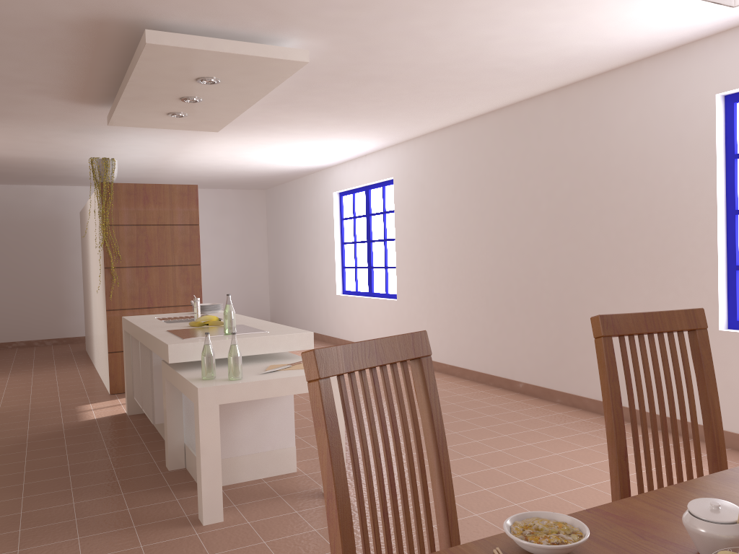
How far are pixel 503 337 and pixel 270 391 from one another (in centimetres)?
314

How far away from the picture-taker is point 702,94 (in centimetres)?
394

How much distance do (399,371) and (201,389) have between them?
13.1 ft

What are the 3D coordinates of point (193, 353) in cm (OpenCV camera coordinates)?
(-94, 41, 341)

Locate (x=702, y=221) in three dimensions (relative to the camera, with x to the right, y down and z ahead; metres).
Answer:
(2.07, -0.35, 3.98)

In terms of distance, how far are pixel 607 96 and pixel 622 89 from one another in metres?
0.14

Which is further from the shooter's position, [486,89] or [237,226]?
[237,226]

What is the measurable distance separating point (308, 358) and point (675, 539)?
691 mm

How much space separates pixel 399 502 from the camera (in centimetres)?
318

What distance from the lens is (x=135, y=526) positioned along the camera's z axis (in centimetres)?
299

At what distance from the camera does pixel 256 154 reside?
7.65 m

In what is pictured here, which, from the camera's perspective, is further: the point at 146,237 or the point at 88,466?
the point at 146,237

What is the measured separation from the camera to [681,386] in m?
1.66

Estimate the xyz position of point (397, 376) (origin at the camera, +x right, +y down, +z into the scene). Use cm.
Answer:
(6, 21, 133)

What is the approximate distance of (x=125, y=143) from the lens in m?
6.75

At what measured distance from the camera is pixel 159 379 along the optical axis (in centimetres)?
430

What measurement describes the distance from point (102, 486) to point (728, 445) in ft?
12.1

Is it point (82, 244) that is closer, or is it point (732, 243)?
point (732, 243)

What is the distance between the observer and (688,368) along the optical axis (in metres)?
1.68

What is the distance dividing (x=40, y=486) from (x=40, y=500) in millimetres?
236

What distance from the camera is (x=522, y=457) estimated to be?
381 cm

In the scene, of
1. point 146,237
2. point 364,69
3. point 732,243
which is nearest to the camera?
point 732,243

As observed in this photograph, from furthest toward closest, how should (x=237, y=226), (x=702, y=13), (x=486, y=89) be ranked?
(x=237, y=226) → (x=486, y=89) → (x=702, y=13)
